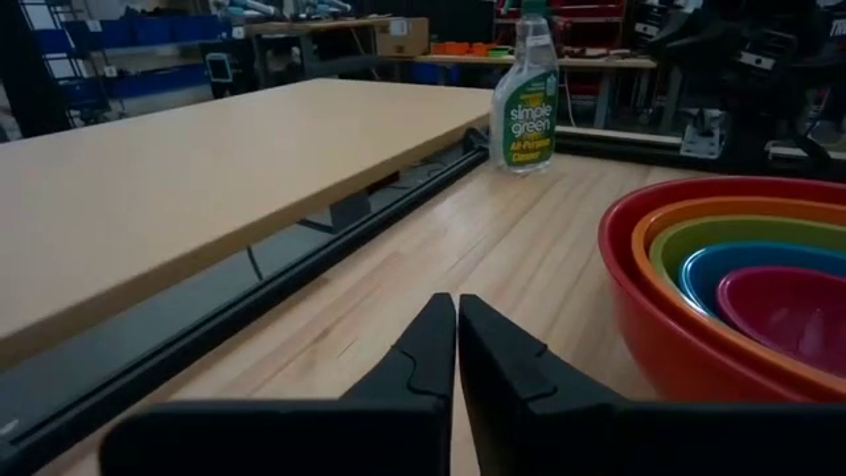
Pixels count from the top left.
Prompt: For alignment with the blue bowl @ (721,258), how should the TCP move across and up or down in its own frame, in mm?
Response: Right by 196 millimetres, then down by 57 millimetres

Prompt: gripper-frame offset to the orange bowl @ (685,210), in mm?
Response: Right by 180 millimetres, then down by 29 millimetres, then forward by 206 millimetres

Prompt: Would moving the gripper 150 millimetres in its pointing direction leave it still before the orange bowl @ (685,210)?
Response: Yes

